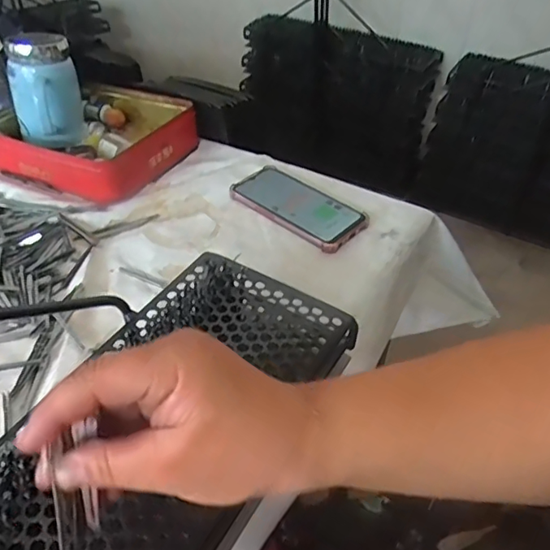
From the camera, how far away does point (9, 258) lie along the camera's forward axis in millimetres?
529

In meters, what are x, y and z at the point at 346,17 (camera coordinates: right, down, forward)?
(0.195, -0.703, 1.411)

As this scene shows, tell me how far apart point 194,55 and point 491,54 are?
3.246 feet

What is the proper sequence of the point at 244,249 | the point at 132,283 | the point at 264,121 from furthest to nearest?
1. the point at 264,121
2. the point at 244,249
3. the point at 132,283

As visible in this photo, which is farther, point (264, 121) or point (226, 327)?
point (264, 121)

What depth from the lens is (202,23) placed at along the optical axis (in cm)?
172.6

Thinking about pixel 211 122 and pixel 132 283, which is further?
pixel 211 122

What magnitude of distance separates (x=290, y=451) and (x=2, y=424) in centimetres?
27.4

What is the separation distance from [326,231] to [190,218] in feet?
0.53

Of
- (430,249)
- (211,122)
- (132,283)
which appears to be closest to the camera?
(132,283)

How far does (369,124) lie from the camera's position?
1561mm

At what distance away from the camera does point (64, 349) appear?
457 mm

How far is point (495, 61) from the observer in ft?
4.88

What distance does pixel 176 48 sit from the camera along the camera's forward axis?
1867mm

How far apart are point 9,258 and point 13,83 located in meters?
0.29

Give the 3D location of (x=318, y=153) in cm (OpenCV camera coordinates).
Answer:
(14.6, -41.3, 176.2)

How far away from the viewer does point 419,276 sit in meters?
0.69

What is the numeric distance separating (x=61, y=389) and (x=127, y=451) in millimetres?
40

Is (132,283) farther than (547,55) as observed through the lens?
No

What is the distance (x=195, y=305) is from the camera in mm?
403

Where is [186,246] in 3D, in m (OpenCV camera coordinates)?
(-0.097, -0.031, 0.575)

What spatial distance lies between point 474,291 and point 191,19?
147.9 centimetres

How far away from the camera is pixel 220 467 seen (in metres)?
0.24
